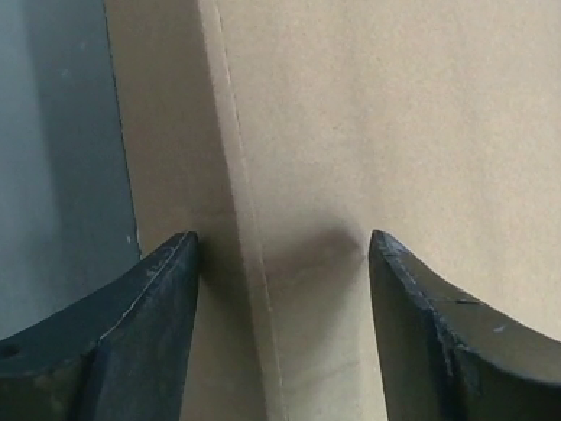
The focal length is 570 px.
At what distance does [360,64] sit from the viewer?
0.16m

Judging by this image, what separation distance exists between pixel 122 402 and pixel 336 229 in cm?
7.9

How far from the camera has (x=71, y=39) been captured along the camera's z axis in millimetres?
170

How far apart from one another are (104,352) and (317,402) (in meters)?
0.08

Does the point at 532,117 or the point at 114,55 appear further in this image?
the point at 532,117

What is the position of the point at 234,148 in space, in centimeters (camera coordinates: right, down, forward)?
(-1.1, -1.5, 13.3)

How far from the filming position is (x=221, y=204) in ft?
0.45

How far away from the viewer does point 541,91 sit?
0.684 feet

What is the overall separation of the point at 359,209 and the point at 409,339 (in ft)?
0.19

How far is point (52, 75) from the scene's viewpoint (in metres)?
0.17

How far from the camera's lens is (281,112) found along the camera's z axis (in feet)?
0.46

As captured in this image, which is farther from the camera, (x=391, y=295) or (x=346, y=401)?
(x=346, y=401)

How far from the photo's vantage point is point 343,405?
149 millimetres

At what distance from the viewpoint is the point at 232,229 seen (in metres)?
0.14

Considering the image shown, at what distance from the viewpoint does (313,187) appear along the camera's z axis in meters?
0.15

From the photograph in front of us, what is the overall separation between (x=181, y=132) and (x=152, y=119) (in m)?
0.02

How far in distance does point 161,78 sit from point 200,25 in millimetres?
26

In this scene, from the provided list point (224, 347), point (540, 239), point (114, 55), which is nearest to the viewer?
point (224, 347)

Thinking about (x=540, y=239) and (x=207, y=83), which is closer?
(x=207, y=83)

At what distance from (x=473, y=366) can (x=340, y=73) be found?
10.1 cm

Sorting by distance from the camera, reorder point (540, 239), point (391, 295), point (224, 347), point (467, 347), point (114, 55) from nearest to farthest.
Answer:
point (467, 347), point (391, 295), point (224, 347), point (114, 55), point (540, 239)

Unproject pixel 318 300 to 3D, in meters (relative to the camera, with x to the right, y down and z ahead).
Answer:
(0.010, 0.023, 0.145)

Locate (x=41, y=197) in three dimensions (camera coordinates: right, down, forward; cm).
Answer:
(-7.0, -0.4, 16.5)
